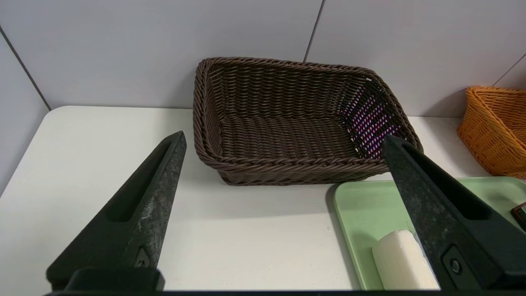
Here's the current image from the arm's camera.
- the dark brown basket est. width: 7.5 in
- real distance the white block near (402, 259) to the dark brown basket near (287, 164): 6.5 in
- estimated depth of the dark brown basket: 11.7 in
